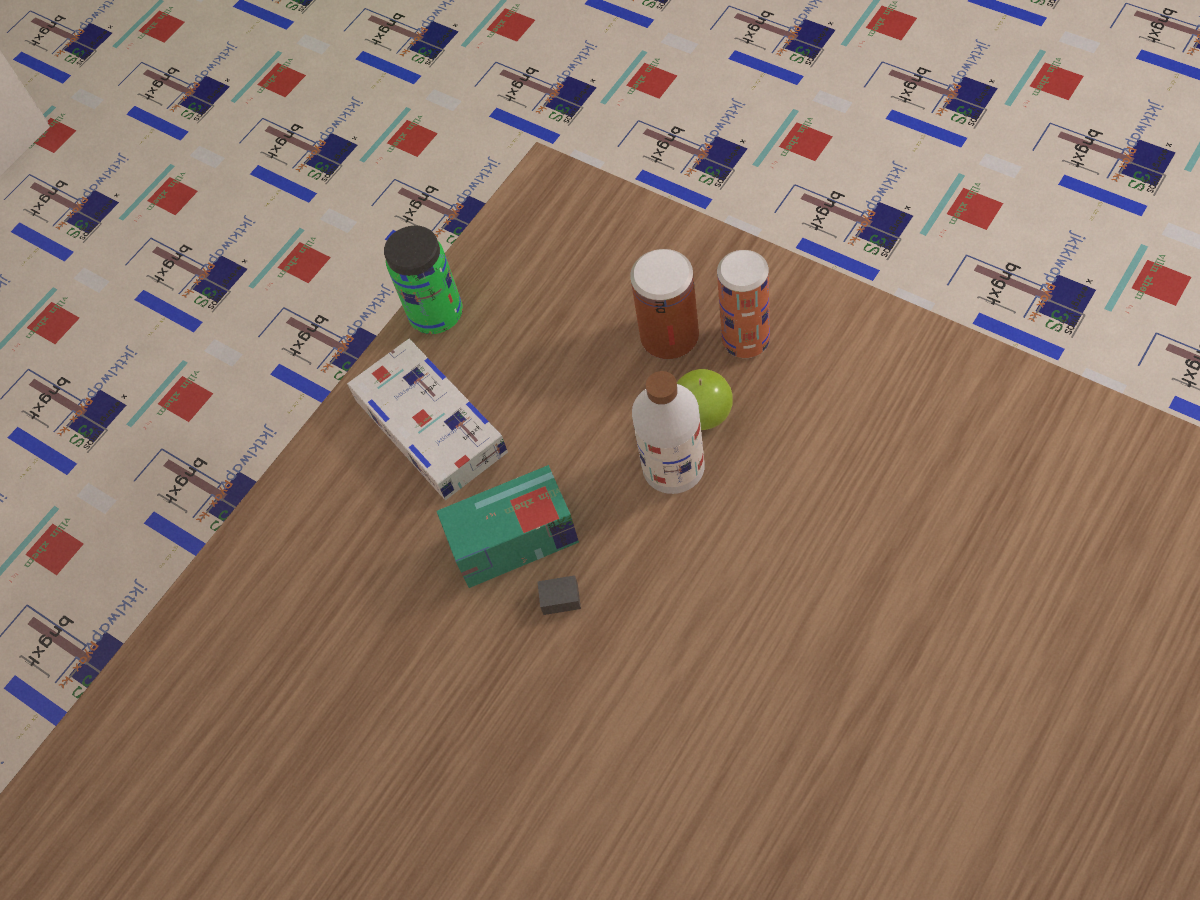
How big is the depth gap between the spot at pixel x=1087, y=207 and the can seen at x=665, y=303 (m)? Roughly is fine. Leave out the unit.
0.9

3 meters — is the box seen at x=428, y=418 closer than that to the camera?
Yes.

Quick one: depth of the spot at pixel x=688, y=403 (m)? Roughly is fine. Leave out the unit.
1.4

